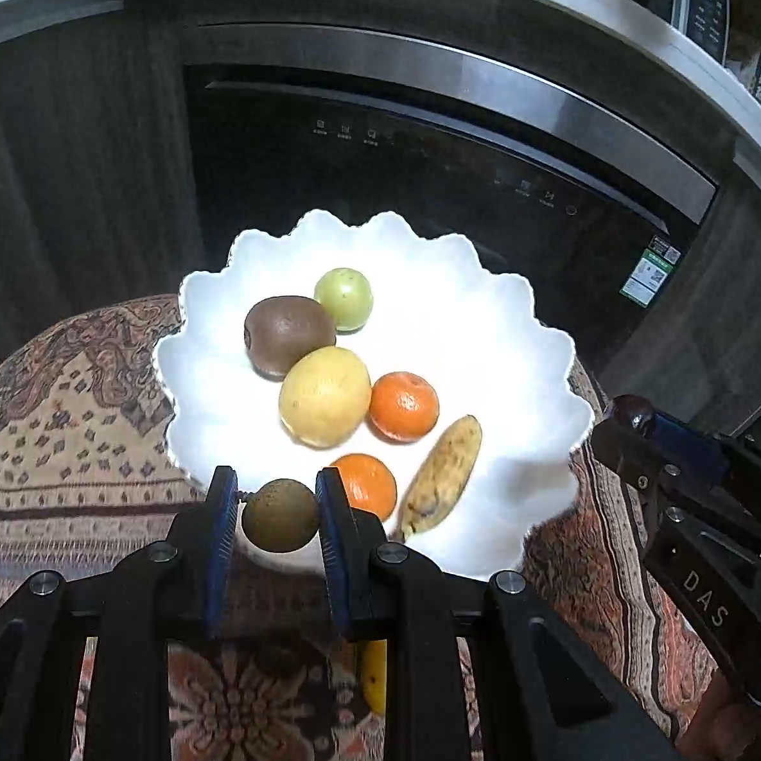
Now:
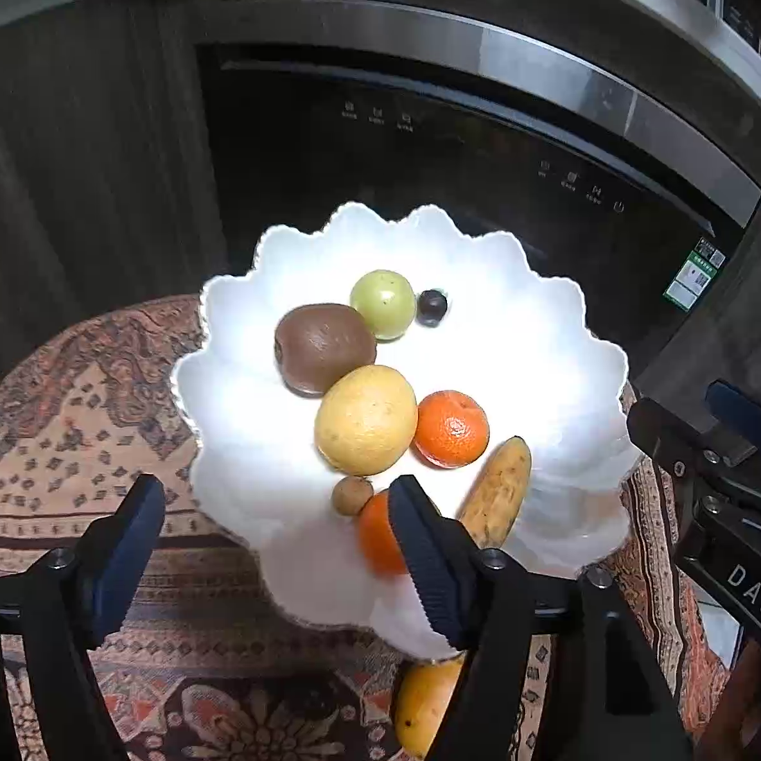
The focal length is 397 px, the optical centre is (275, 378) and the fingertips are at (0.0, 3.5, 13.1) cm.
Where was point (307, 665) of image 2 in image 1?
[276, 624]
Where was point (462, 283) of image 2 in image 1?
[419, 279]
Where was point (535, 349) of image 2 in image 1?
[486, 337]
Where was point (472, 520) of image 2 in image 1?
[424, 484]
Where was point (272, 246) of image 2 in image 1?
[244, 247]
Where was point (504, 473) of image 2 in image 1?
[453, 443]
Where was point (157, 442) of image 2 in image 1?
[138, 421]
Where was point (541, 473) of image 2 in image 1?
[492, 446]
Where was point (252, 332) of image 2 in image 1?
[225, 321]
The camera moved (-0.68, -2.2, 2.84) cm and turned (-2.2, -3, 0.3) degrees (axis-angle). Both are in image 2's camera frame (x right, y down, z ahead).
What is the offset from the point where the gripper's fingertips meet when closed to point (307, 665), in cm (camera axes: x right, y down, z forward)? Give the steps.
In image 1: (276, 624)
Lens distortion: too large to triangulate
Depth ≈ 17.5 cm
Right of the camera ≈ 1.8 cm
Down from the camera ≈ 15.7 cm
From the fingertips = (right, down, depth) - fingertips = (1.8, 15.7, 17.5) - (0.0, 3.5, 13.1) = (1.8, 12.2, 4.4) cm
Between the fingers? no
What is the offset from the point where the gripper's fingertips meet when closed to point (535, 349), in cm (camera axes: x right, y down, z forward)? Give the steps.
In image 1: (486, 337)
Lens distortion: large, but it mostly cancels out here
With the camera's turn undone = (486, 337) rotated by (2.2, 3, -0.3) degrees = (514, 319)
Parallax in y = 319 - 349 = -30 px
Pixels from centre = 319 - 378 = -59 px
Depth = (focal length × move down - pixels from centre × move ahead) / parallax = (397 × (-2.2) - (-59) × 2.84) / (-30) = (-873.4 - (-167.56)) / (-30) = -705.84 / (-30) = 23.5 cm
Right of the camera ≈ 18.3 cm
Down from the camera ≈ -2.1 cm
From the fingertips = (right, down, depth) - fingertips = (18.3, -2.1, 23.5) - (0.0, 3.5, 13.1) = (18.3, -5.6, 10.4) cm
Between the fingers? no
